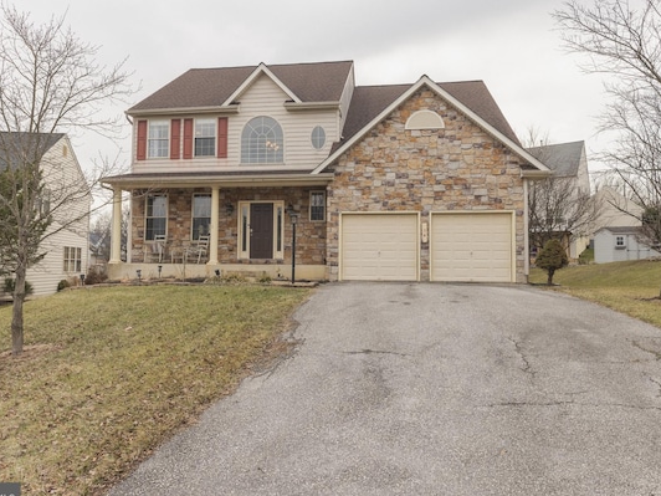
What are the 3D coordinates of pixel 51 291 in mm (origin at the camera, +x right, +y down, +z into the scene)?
(-14101, 2189, 22631)

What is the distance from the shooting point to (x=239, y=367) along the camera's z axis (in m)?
6.19

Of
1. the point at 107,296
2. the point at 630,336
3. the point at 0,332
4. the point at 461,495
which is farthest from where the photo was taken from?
the point at 107,296

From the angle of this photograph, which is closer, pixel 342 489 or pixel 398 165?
pixel 342 489

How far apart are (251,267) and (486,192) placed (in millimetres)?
7948

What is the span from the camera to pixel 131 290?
40.9 ft

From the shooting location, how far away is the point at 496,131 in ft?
44.6

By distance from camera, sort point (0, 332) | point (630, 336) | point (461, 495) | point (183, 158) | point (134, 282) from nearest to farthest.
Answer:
point (461, 495) → point (630, 336) → point (0, 332) → point (134, 282) → point (183, 158)

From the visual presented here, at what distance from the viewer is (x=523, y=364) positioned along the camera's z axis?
19.4 ft

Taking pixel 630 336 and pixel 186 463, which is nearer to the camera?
pixel 186 463

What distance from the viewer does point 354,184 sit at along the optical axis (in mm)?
14166

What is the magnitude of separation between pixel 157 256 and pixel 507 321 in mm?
12374

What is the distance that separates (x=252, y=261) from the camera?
15.7m

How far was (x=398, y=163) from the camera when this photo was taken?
14.0m

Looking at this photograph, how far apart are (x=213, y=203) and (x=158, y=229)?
2660 mm

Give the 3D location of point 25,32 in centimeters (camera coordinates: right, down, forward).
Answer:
(-492, -347, 720)

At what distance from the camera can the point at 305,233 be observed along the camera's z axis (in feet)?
51.1

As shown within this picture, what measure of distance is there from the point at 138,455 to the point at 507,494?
3.17 m

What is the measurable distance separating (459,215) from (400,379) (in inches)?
365

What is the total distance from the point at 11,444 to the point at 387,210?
11176 millimetres

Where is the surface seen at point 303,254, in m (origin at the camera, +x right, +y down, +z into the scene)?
(-0.93, 0.21, 15.48)

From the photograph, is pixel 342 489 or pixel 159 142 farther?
pixel 159 142

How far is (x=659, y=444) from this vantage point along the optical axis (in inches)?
155
